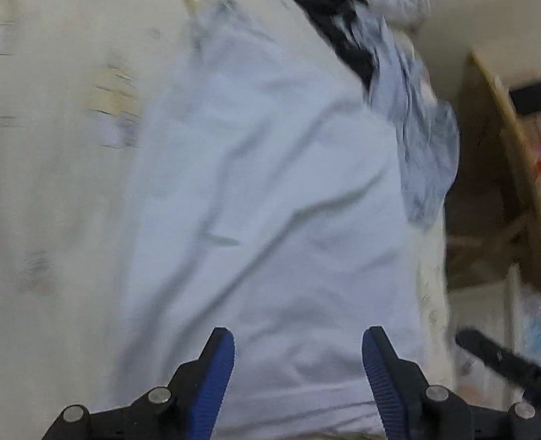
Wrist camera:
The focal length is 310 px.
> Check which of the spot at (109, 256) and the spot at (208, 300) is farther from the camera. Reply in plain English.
The spot at (208, 300), by depth.
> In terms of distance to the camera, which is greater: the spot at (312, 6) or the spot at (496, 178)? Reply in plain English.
Farther: the spot at (496, 178)
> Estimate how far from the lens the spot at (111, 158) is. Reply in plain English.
Somewhere near 153 mm.
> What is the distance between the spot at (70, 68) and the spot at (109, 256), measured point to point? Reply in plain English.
I'd say 120 mm.
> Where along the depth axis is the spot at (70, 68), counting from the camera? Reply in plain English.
Around 145 mm.
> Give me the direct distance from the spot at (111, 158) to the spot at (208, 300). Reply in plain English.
It's about 96 mm.
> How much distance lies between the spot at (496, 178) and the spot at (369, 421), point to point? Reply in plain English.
Approximately 1383 mm.
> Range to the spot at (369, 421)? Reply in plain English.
About 195 mm from the camera.
